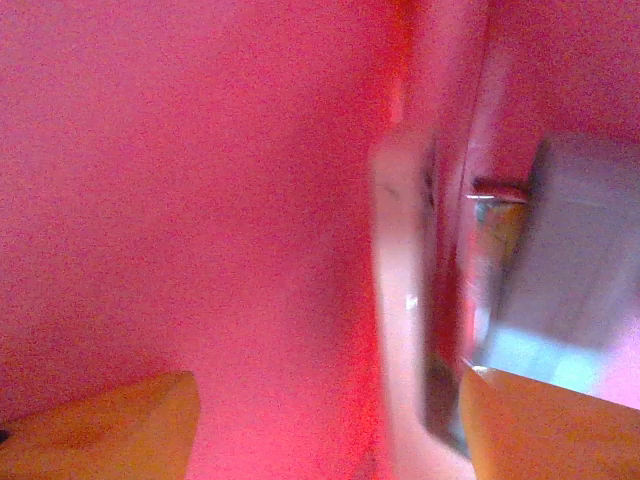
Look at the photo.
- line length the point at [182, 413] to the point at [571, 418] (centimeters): 8
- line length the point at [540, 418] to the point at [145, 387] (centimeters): 7
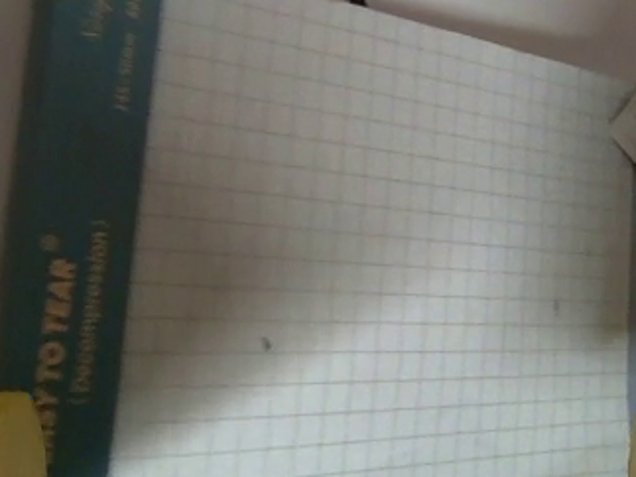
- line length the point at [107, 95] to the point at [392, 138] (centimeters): 5
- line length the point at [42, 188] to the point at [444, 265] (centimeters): 7
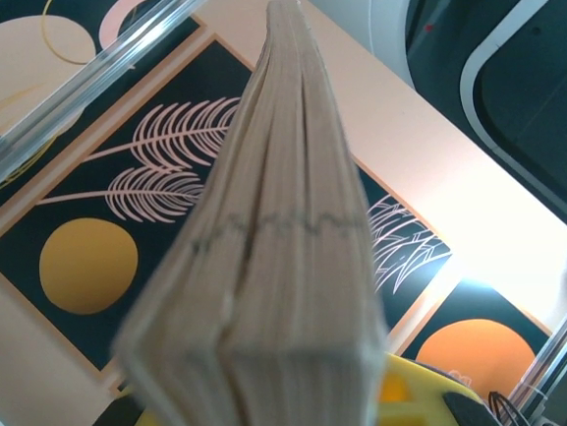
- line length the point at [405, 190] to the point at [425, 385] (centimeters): 75
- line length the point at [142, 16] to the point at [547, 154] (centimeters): 235
